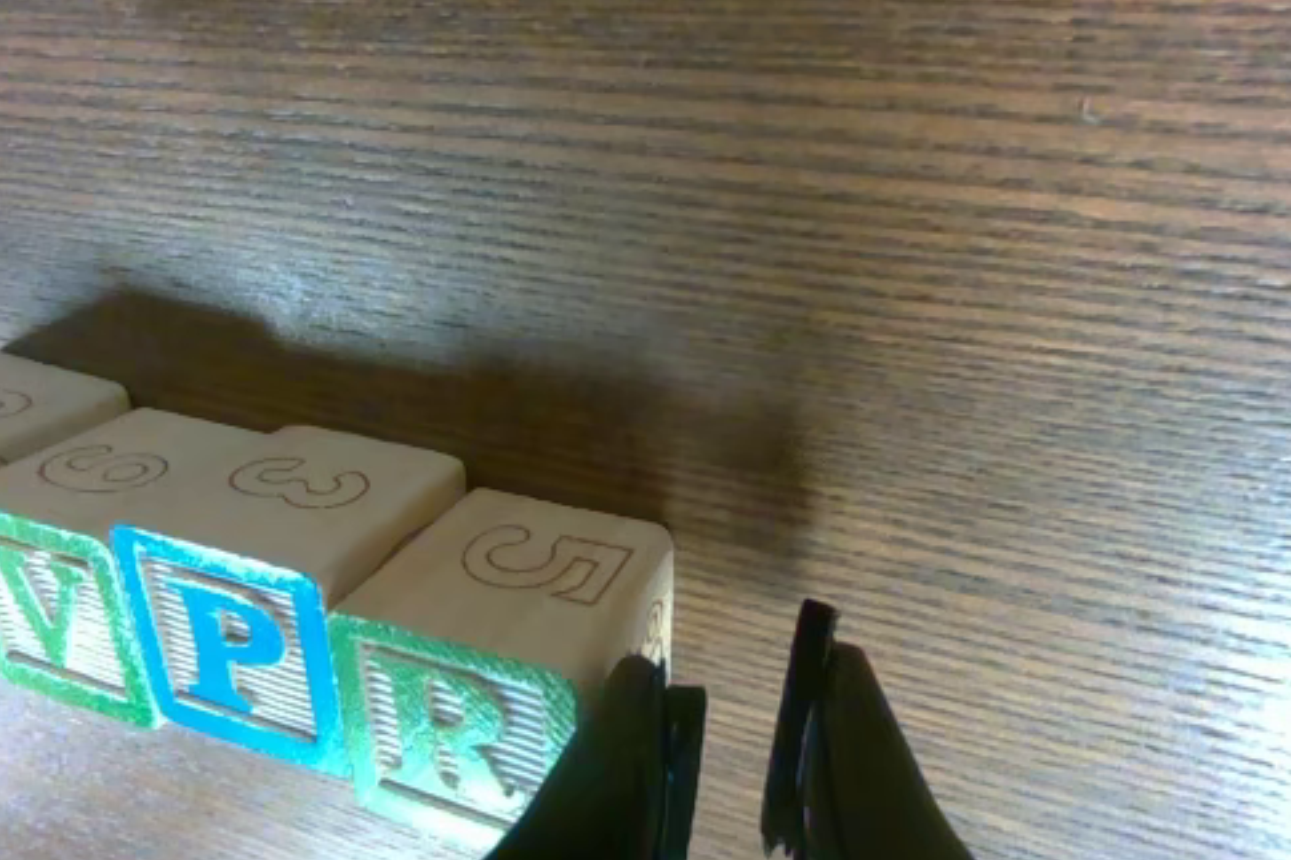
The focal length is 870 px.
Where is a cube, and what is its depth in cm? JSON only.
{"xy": [30, 520], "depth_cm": 10.5}
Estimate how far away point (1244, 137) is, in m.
0.078
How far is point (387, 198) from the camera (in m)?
0.109
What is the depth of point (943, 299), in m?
0.091
